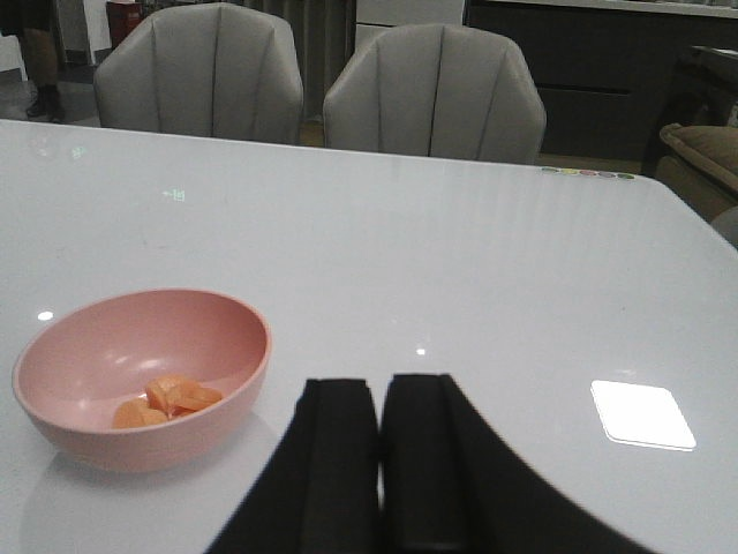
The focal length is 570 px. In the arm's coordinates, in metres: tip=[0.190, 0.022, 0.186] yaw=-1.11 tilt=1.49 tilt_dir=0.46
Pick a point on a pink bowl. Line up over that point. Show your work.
Pink bowl: pixel (96, 358)
Spot straight below the gripper: (380, 419)
Gap right in the picture ≈ -0.168 m
Gap up in the picture ≈ 0.197 m
Picture right, in the arm's axes = (cos(yaw), sin(yaw)) = (cos(-1.11), sin(-1.11)) = (0.445, -0.896)
Picture up, in the arm's axes = (-sin(yaw), cos(yaw)) = (0.896, 0.445)
Move = gap right · picture right + gap up · picture up = -0.168 · (0.445, -0.896) + 0.197 · (0.896, 0.445) = (0.102, 0.238) m
Goal = tip + move = (0.190, 0.022) + (0.102, 0.238) = (0.292, 0.260) m
Length of the move = √(0.102² + 0.238²) = 0.259 m
Lined up already (within 0.02 m)? 0.259 ≥ 0.02, so no
